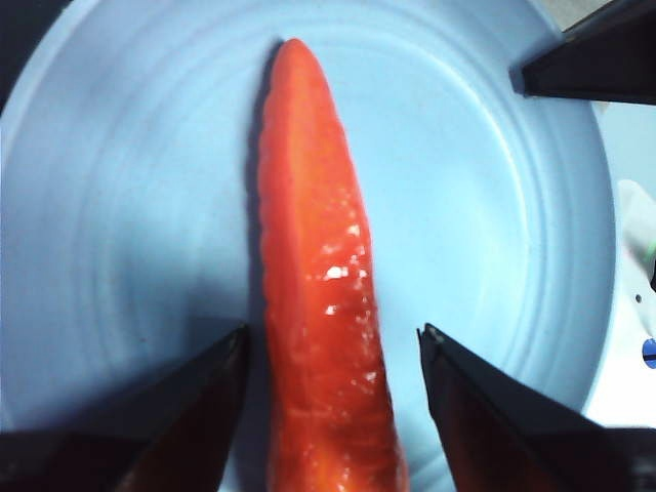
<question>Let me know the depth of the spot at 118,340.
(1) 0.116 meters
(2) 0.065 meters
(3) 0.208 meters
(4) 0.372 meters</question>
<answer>(1)</answer>
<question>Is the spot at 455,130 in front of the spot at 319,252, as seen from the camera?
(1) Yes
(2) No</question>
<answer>(2)</answer>
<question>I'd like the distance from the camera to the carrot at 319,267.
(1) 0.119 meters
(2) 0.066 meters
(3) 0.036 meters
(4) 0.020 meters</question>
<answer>(1)</answer>
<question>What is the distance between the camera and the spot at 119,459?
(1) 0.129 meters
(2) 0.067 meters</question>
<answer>(2)</answer>
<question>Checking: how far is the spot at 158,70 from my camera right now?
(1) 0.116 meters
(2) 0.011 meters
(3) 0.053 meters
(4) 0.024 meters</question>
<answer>(1)</answer>
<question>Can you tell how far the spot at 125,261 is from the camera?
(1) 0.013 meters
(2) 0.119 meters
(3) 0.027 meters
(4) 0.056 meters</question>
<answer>(2)</answer>
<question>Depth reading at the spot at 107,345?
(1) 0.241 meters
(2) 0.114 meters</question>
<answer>(2)</answer>
